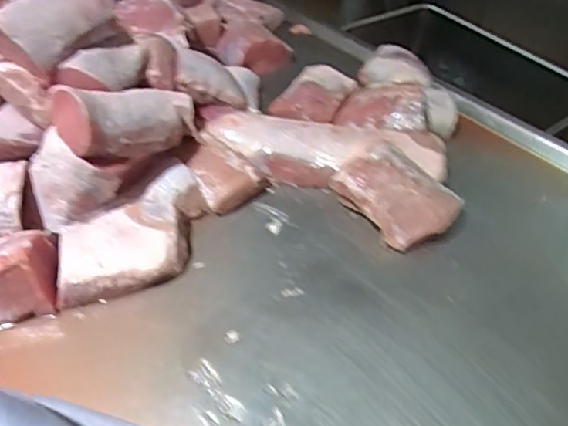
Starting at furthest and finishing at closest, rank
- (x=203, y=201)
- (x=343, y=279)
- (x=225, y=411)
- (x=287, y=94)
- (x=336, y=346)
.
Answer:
1. (x=287, y=94)
2. (x=203, y=201)
3. (x=343, y=279)
4. (x=336, y=346)
5. (x=225, y=411)

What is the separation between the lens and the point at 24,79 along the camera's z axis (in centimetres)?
77.5

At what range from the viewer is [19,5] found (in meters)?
0.767

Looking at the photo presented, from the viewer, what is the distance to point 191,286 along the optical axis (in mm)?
766

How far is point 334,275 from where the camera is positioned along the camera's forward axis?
768 millimetres

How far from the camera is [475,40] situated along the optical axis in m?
1.654

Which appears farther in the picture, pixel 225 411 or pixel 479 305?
pixel 479 305

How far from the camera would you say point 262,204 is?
0.884 meters

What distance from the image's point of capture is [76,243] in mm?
754

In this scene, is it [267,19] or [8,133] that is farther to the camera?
[267,19]

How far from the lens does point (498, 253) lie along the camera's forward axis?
0.767m

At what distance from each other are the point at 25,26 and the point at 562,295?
0.875 m

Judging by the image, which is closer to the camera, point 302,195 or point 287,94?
point 302,195

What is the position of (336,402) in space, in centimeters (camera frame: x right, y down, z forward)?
(6.5, 23.7, 64.2)

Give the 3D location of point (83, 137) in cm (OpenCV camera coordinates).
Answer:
(-26.5, -10.0, 68.0)

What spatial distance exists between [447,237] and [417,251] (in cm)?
5.5

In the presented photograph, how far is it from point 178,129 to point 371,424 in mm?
535

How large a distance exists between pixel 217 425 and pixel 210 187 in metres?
0.381

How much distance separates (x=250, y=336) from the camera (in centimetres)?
70.3

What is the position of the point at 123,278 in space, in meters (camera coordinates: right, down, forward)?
(-0.230, 0.093, 0.734)

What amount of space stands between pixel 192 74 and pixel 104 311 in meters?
0.436

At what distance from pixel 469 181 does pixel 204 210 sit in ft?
1.545

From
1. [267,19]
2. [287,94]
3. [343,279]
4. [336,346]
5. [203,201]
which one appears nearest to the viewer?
[336,346]
